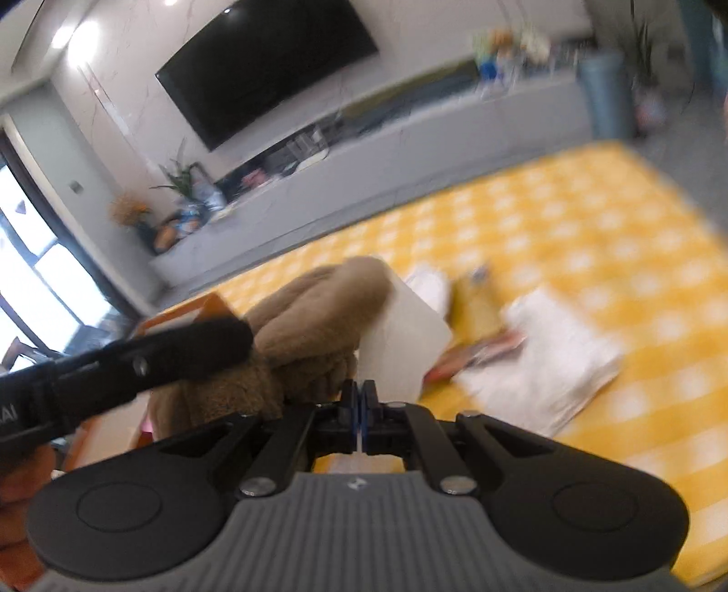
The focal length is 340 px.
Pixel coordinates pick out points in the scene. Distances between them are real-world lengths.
Query: What is the distance between point (223, 242) and point (394, 53), measured point to point? Tell me briefly.
Result: About 5.2 ft.
Query: dist point (449, 209) to point (422, 255)? Answer in a sentence.
Result: It's about 0.4 ft.
Query: Estimate depth: point (422, 255). Answer in a sentence.
Result: Its depth is about 1.4 ft.
Query: So how far away from us is point (535, 175) in this picture? Tell me briefly.
Result: 1.5 ft, roughly.
Query: Point (109, 182) is how far from the camera? Answer in a sentence.
Result: That's 7.1 ft.
Query: What is the distance between point (109, 182) and point (535, 175), measured point to point? Tell me briefly.
Result: Looks like 10.0 ft.
